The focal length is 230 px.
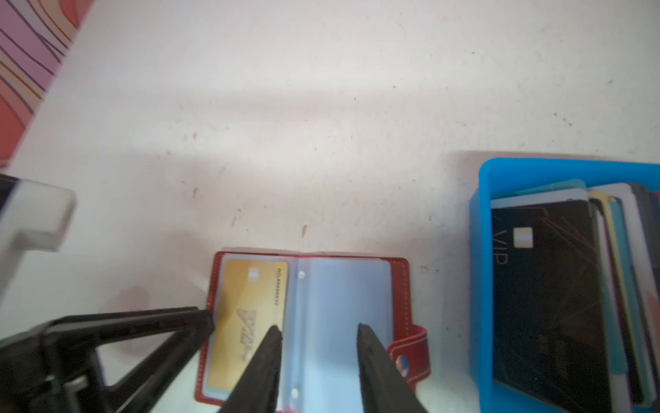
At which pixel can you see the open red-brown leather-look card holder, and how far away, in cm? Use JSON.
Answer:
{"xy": [343, 293], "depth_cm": 16.7}

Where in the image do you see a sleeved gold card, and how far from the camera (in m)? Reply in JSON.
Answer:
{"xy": [242, 286], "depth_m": 0.183}

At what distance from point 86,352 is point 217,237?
0.363 ft

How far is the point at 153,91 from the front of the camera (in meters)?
0.293

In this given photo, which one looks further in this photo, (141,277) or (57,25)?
(57,25)

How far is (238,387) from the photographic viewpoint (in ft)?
0.208

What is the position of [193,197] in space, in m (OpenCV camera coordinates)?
(-0.123, -0.007, 0.232)

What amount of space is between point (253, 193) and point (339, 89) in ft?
0.410

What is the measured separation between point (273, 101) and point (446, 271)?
21.4 cm

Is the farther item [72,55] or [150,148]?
[72,55]

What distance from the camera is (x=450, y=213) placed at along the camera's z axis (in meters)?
0.171

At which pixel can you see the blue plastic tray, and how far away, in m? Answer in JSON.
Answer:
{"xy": [482, 286], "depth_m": 0.119}

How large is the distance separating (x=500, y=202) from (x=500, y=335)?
0.073 metres

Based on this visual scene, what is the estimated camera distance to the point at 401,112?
20.3 centimetres

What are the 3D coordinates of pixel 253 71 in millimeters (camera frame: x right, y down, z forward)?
(-71, -140, 260)

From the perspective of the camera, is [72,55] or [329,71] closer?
[329,71]

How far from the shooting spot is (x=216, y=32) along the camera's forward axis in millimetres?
295

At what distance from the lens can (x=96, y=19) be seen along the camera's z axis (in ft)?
1.251

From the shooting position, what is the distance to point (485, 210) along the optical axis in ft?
0.424

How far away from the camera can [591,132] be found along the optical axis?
0.537 feet
